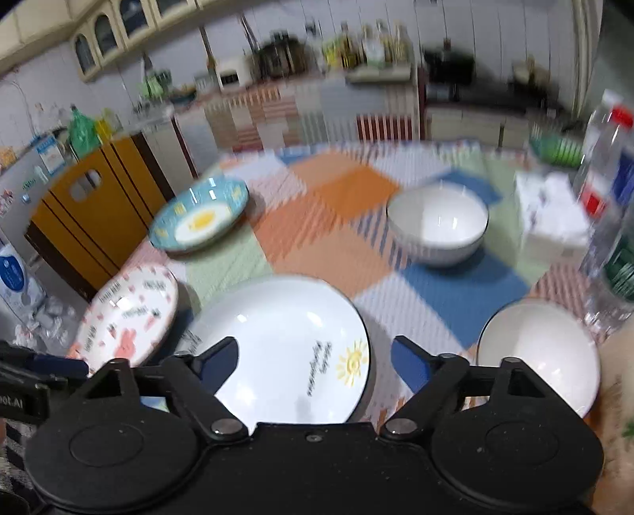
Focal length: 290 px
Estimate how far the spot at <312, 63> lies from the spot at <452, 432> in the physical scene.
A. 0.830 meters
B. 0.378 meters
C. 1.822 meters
C
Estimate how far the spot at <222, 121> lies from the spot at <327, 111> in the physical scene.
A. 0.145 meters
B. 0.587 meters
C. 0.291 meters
B
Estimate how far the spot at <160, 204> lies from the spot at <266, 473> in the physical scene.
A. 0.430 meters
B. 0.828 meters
B
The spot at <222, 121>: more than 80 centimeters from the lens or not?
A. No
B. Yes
B
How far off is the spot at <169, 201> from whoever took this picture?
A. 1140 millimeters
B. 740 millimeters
B
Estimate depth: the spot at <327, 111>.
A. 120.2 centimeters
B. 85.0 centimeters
A
